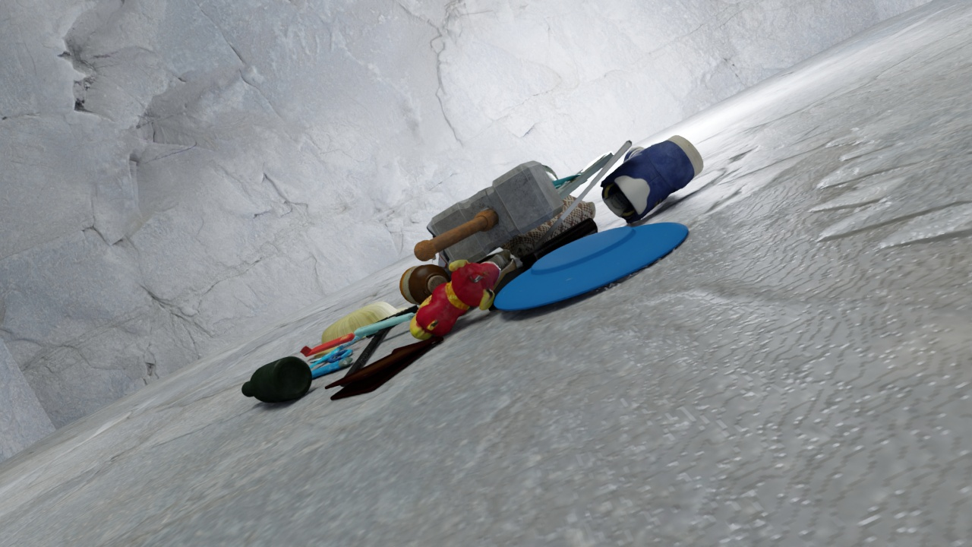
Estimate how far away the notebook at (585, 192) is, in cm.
100.7
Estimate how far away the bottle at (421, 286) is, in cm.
111.7
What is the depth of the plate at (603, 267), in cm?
76.6
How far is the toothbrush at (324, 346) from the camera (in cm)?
113.9
